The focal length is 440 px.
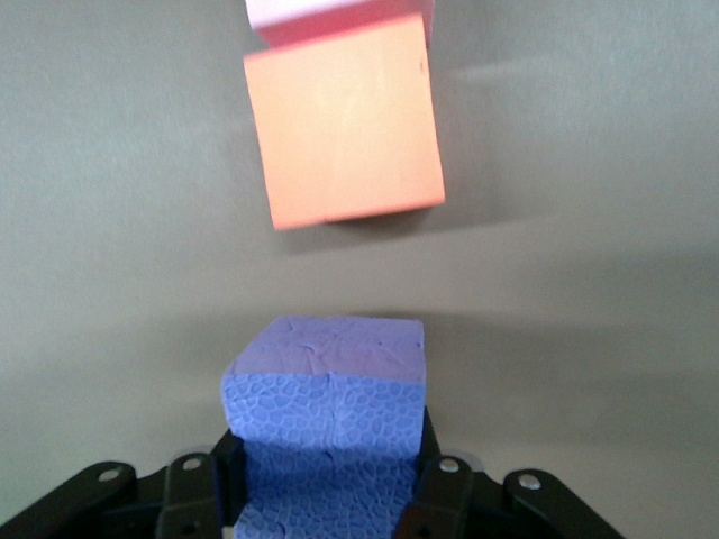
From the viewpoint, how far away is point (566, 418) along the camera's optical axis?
21.2 centimetres

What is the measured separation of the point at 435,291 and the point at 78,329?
0.638ft

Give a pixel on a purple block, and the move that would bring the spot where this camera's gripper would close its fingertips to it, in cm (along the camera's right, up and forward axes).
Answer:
[329,416], offset (0.1, 2.3, -4.2)

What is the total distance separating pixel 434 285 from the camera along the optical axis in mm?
209

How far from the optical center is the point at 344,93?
143mm

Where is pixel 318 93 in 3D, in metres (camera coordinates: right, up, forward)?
(-0.015, 0.060, 0.144)

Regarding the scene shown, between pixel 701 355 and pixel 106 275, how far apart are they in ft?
0.973

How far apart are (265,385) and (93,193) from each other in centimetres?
16.7

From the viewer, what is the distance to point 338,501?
0.413 feet

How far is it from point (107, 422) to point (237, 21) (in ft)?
0.735

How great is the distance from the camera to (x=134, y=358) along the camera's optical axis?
236 mm

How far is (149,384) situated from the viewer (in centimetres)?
23.8

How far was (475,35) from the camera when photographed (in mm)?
188

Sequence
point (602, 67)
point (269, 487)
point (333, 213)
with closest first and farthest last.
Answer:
point (269, 487)
point (333, 213)
point (602, 67)

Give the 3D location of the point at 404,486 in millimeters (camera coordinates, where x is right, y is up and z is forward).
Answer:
(12, -61, 124)

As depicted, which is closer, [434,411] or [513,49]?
[513,49]

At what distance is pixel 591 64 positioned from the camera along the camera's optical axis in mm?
184

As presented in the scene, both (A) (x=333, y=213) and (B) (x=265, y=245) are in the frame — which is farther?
(B) (x=265, y=245)
